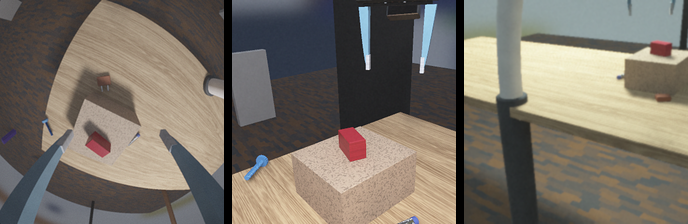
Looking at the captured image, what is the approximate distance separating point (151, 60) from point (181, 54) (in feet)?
0.40

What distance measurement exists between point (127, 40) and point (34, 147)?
2.41 meters

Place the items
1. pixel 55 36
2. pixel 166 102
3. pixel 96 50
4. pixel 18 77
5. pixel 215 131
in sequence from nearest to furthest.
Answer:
pixel 96 50 → pixel 166 102 → pixel 215 131 → pixel 55 36 → pixel 18 77

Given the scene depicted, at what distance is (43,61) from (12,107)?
124.6cm

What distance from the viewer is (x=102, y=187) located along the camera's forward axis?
198.1 centimetres

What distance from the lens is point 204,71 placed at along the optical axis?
0.26 m

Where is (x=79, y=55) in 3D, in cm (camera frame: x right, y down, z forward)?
(-10.6, -17.6, 28.1)

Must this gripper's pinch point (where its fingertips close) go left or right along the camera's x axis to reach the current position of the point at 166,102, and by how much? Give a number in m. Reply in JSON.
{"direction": "right", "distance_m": 0.182}

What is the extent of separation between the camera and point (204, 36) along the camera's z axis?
0.76m

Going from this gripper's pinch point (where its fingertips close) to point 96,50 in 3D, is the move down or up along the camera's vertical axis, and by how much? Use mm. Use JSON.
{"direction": "up", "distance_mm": 209}

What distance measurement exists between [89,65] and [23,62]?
5.436ft

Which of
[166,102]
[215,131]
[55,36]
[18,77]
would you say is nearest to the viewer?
[166,102]

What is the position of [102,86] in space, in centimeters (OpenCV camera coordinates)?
(-3.1, -7.7, 30.6)

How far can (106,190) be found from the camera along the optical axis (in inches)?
81.28

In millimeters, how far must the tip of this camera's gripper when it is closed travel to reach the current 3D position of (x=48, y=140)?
448

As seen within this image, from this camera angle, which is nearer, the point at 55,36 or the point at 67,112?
the point at 67,112

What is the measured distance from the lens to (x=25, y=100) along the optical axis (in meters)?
1.29

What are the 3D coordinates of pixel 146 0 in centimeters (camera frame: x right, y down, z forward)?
(38.7, -142.4, 68.8)

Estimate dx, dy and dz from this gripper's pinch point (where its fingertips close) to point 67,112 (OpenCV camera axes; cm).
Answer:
(-16.9, -2.3, 24.4)

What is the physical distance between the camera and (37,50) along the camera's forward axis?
100.2 cm

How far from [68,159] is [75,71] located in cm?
41.1

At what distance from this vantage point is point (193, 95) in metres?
0.30

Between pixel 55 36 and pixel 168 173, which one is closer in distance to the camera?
pixel 168 173

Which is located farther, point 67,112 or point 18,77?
point 18,77

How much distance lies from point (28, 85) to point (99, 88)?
1580 mm

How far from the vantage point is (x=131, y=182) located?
0.50 metres

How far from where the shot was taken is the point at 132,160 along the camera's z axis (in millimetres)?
426
